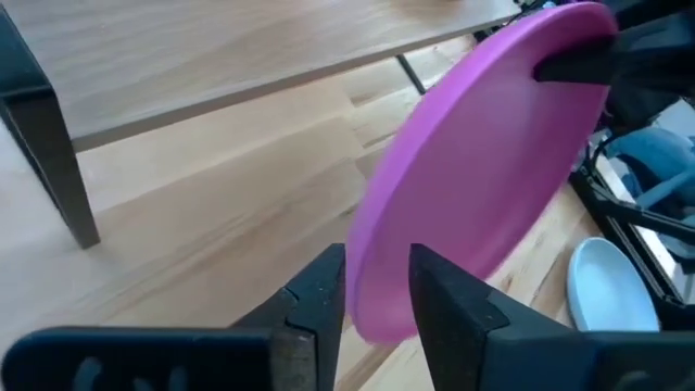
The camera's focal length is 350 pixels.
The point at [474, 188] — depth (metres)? Looks like 0.200 metres.
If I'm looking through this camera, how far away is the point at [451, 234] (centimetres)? Close to 20.4 centimetres.
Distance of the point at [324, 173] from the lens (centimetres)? It's 34.9 centimetres away.
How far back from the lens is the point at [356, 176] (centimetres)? It's about 36.8 centimetres away.
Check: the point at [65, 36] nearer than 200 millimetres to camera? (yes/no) yes
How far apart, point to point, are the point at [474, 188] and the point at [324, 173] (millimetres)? Around 178 millimetres.
